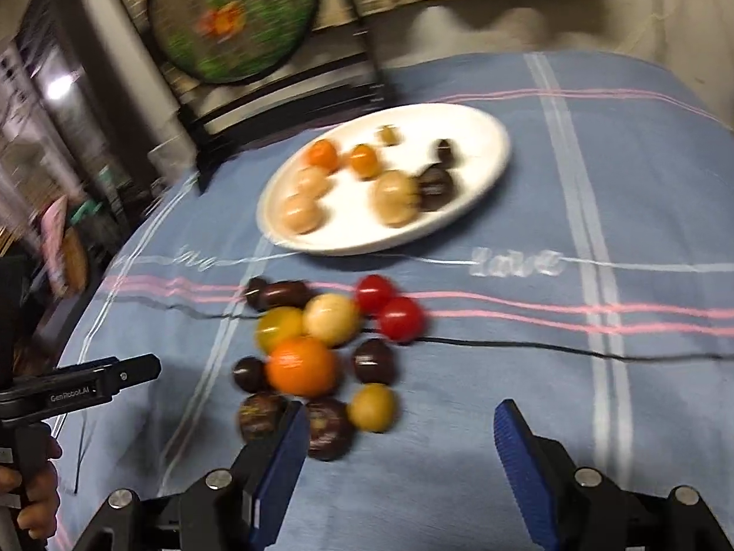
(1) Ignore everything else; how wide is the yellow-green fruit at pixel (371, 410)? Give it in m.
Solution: 0.027 metres
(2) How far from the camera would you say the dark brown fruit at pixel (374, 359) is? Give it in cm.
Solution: 22.3 centimetres, roughly.
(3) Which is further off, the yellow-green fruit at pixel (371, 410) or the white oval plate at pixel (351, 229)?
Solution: The white oval plate lies farther out.
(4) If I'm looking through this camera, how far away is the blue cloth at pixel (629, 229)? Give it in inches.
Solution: About 9.1 inches from the camera.
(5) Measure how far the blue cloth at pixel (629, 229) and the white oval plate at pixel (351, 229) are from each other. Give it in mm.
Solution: Somewhere around 238 millimetres.
